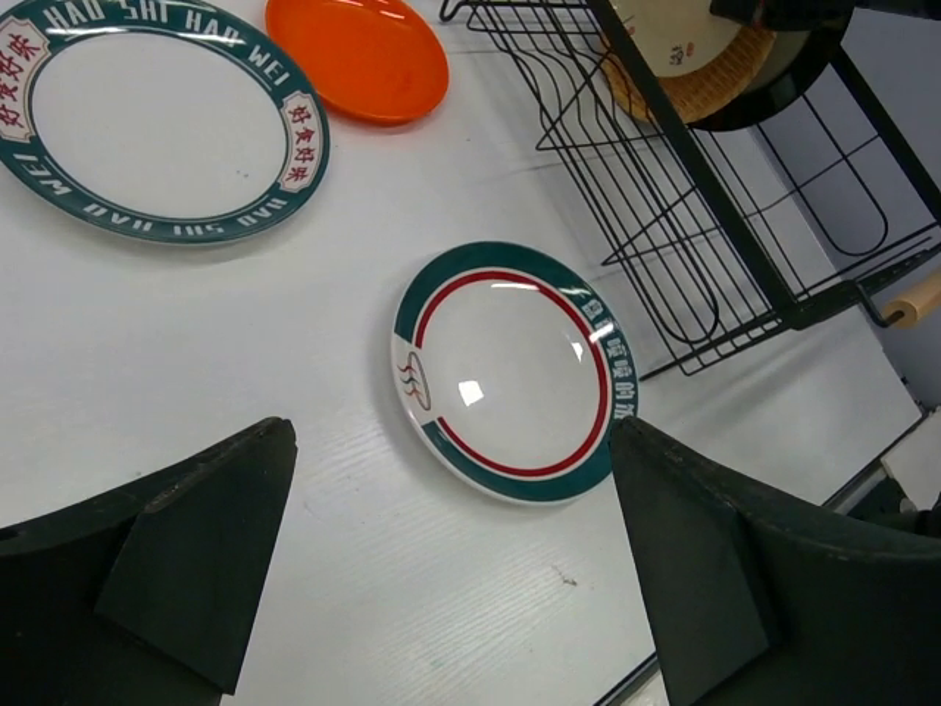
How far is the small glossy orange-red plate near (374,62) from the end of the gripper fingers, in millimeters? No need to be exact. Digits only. 423
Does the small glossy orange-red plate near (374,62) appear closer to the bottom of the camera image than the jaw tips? no
